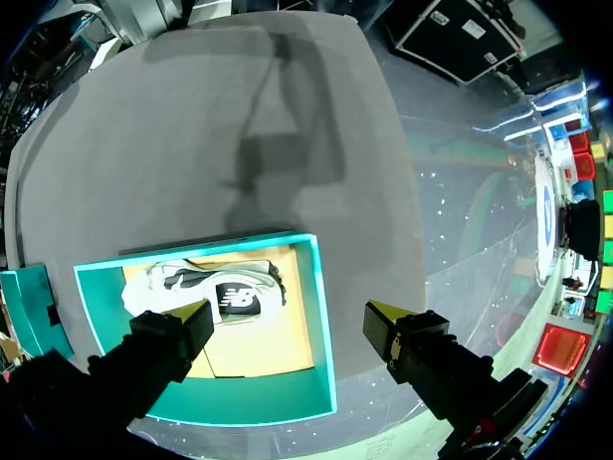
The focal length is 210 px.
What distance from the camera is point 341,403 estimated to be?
88.5 cm

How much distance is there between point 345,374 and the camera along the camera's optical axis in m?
0.393

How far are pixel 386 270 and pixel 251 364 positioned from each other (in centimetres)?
33.4

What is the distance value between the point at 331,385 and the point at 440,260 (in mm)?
1400

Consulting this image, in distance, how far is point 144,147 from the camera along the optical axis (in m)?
0.308

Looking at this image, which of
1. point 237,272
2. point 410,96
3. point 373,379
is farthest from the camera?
point 410,96

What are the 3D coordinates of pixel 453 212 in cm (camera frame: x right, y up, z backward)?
(111.6, 12.9, -131.5)

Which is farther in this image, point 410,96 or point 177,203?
point 410,96

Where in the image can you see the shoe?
(220, 289)

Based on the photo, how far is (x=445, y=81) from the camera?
4.472ft

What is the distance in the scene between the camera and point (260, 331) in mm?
352

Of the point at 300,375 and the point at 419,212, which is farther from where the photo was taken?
the point at 419,212

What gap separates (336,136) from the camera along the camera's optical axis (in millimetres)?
380

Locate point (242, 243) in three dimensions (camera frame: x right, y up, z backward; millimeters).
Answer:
(-68, -14, -216)

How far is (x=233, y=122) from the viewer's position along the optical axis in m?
0.342

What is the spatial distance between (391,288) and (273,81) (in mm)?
499

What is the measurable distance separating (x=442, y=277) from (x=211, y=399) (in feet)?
5.154

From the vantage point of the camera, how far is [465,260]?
1.358 meters
